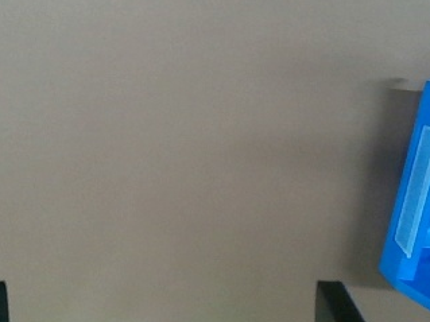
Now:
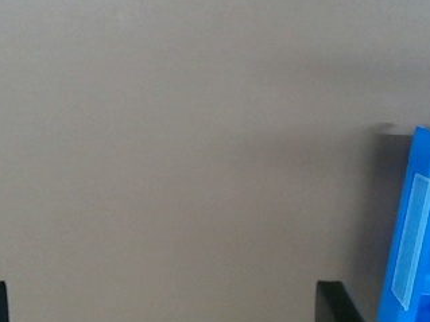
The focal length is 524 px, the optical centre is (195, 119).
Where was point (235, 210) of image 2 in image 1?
[246, 159]
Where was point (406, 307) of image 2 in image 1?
[408, 255]
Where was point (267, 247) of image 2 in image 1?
[276, 196]
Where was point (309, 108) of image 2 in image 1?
[323, 60]
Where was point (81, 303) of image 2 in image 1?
[93, 246]
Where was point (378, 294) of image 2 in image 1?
[381, 245]
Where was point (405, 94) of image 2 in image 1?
[417, 50]
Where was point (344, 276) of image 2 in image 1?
[349, 227]
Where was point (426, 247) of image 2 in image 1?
out of view
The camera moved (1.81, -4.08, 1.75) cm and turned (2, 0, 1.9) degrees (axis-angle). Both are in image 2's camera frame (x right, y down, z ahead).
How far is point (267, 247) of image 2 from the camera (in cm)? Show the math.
Match in image 1: (276, 196)
Lens distortion: small
With the camera's turn undone = (276, 196) rotated by (-2, 0, -1.9) degrees = (279, 212)
Parallax in y = 212 − 247 = -35 px
Pixels from centre = 212 − 119 = 93 px
Depth = (focal length × move down − pixels from centre × move ahead) ÷ parallax = (524 × (-4.08) − 93 × 1.75) ÷ (-35) = (-2137.92 − 162.75) ÷ (-35) = -2300.67 ÷ (-35) = 65.7 cm
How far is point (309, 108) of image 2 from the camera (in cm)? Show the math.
Match in image 1: (323, 60)
Lens distortion: small
With the camera's turn undone = (323, 60) rotated by (-2, 0, -1.9) degrees = (321, 74)
Parallax in y = 74 − 108 = -34 px
Pixels from centre = 74 − 119 = -45 px
Depth = (focal length × move down − pixels from centre × move ahead) ÷ parallax = (524 × (-4.08) − (-45) × 1.75) ÷ (-34) = (-2137.92 − (-78.75)) ÷ (-34) = -2059.17 ÷ (-34) = 60.6 cm
